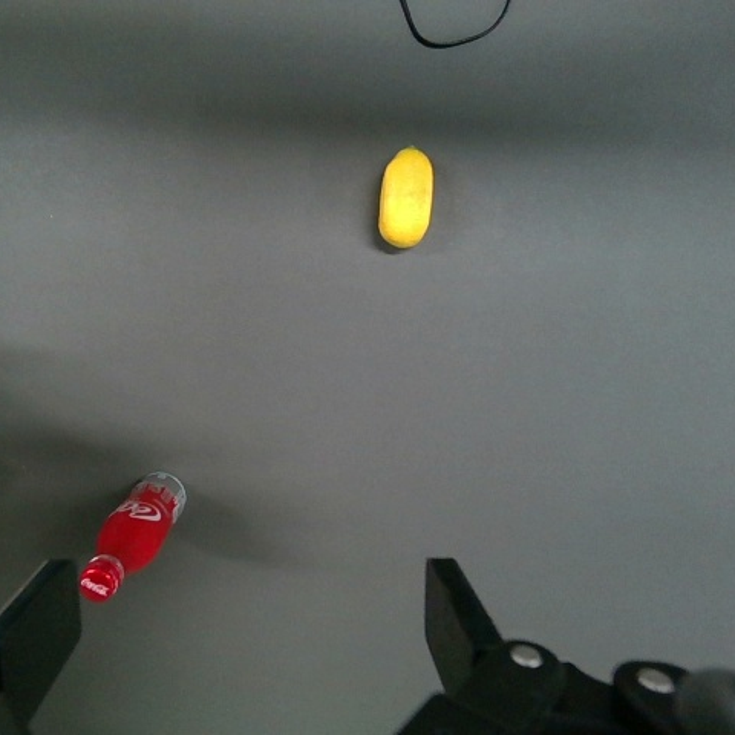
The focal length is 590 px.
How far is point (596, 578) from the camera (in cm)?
61.6
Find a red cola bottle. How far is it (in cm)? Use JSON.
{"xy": [135, 536], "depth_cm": 48.5}
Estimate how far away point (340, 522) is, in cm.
61.4
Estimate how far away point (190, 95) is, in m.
0.560
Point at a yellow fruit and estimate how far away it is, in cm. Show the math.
Pixel: (406, 198)
Opposite edges: (400, 249), (412, 147)
Size in the image = sqrt((412 - 400)^2 + (249 - 147)^2) = 103 px
Physical size: about 9.2 cm
Distance from the camera = focal length * physical size / size in the image = 590 * 9.2 / 103 = 52.7 cm
